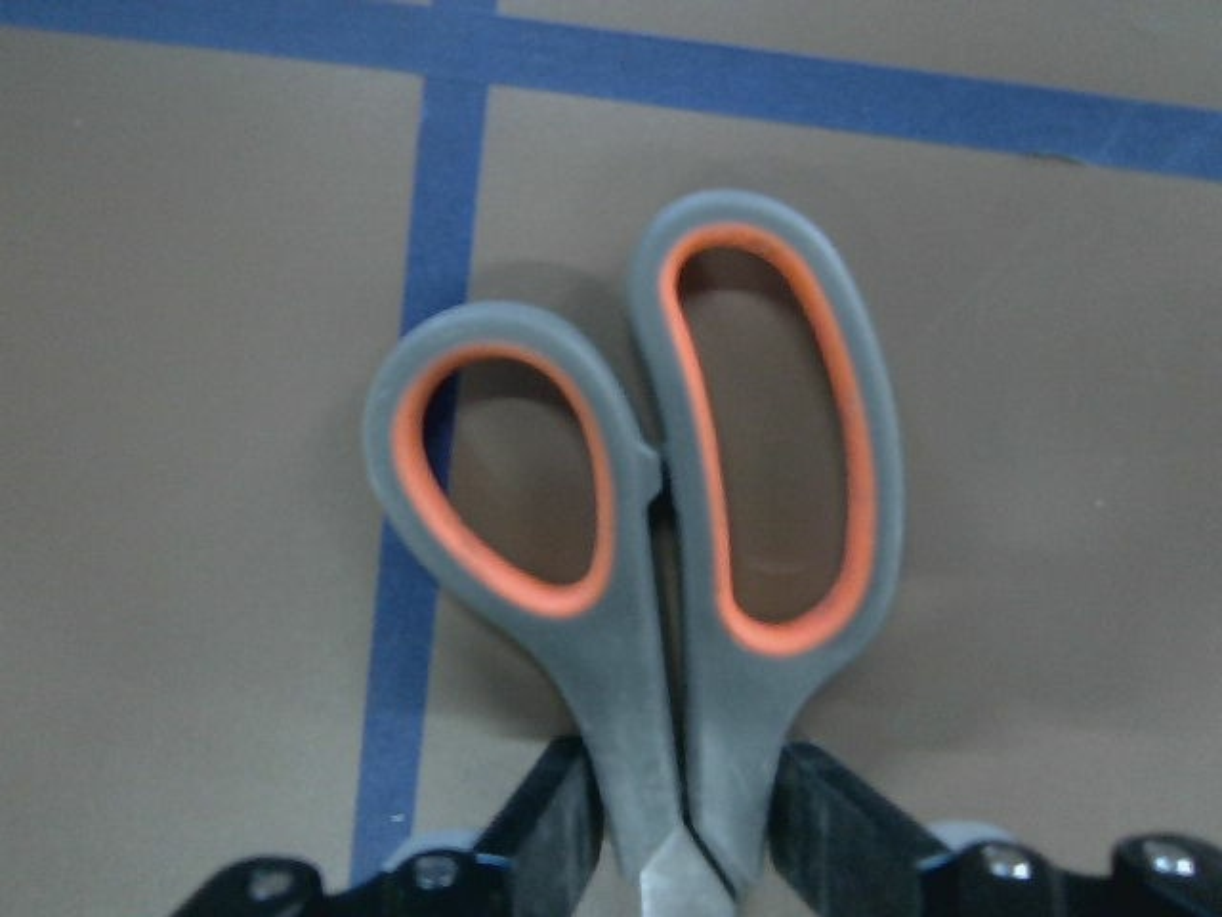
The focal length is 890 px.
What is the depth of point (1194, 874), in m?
0.09
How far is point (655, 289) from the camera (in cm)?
13.4
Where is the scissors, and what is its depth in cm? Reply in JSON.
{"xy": [690, 820], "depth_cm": 13.9}
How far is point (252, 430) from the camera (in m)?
0.14
